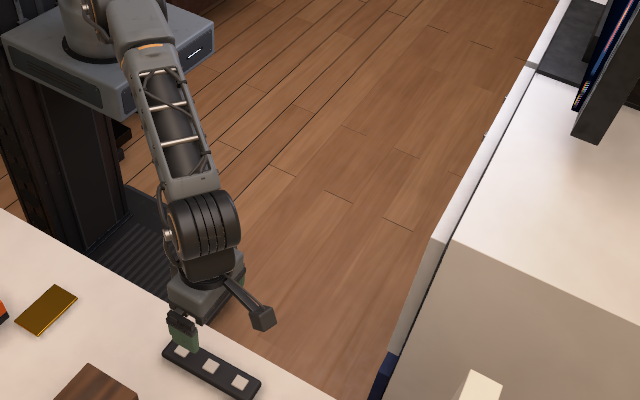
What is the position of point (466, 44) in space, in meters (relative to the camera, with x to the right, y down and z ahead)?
(0.816, -0.866, 3.215)

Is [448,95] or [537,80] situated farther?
[448,95]

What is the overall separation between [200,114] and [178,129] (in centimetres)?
193.0

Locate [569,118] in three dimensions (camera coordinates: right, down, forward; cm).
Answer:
(52.0, -17.0, 120.3)

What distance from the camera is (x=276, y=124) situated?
2.563 meters

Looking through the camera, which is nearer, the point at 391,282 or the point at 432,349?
the point at 432,349

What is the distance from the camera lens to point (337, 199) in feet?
7.510

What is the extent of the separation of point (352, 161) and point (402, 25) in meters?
1.218

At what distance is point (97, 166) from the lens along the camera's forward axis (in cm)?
155.2

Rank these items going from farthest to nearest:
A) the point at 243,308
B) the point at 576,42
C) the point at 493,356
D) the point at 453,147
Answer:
the point at 453,147 > the point at 243,308 > the point at 576,42 > the point at 493,356

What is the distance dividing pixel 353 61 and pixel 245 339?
5.507 ft

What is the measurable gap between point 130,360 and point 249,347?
90.0 cm

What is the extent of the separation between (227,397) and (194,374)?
6.5cm

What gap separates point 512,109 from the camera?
1.289 m

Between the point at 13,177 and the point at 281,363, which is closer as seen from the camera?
the point at 13,177

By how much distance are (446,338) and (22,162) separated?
1.033 meters

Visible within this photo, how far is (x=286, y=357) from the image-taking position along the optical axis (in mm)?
1799

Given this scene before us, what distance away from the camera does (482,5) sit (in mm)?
3555

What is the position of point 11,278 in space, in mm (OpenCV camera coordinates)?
(-542, 138, 1015)

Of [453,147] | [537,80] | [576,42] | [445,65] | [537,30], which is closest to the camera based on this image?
[537,80]

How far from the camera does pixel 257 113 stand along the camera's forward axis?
8.532ft

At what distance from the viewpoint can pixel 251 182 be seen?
2301 millimetres

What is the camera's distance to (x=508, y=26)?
3.409 m
